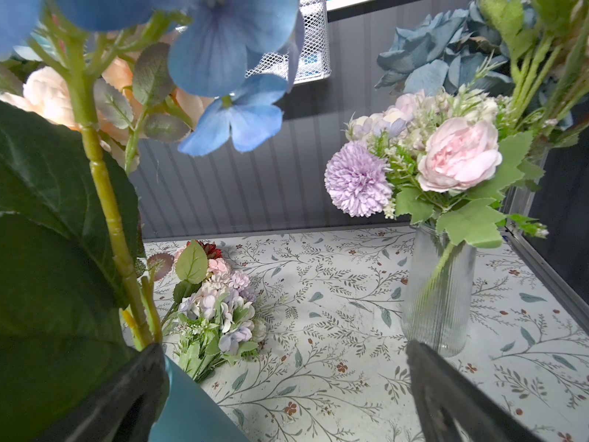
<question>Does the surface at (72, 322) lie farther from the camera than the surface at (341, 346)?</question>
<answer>no</answer>
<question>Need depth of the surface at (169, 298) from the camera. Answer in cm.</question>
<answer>Around 55.7 cm.</answer>
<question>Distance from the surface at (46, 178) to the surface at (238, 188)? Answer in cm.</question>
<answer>Roughly 57.0 cm.</answer>
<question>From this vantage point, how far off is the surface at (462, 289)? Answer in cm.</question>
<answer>That's 31.3 cm.</answer>
